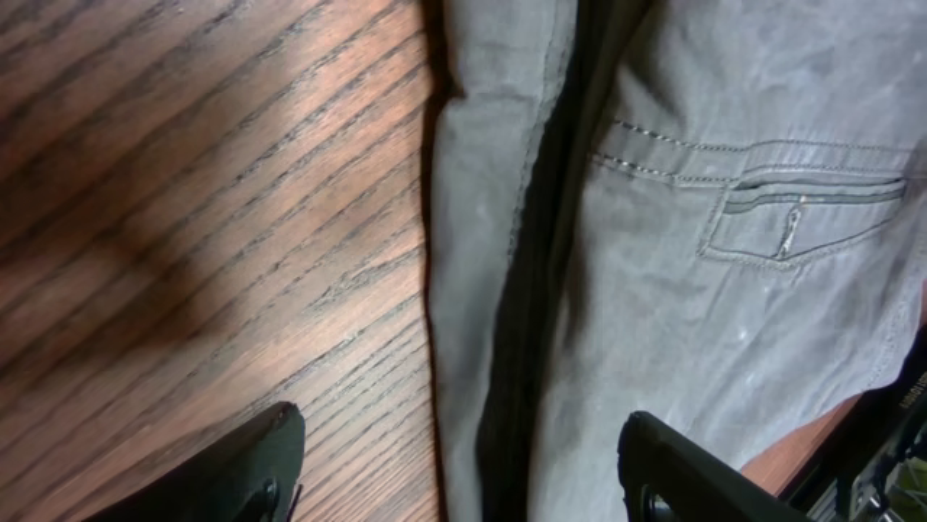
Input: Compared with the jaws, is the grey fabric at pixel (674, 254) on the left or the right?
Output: right
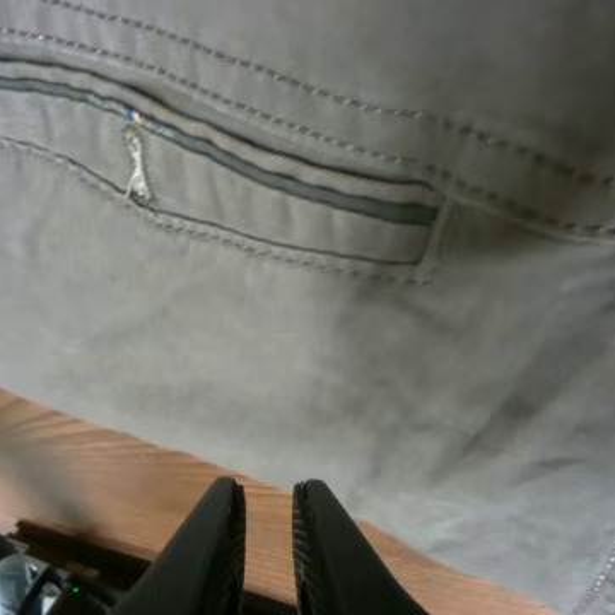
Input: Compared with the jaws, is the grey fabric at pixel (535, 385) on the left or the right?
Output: right
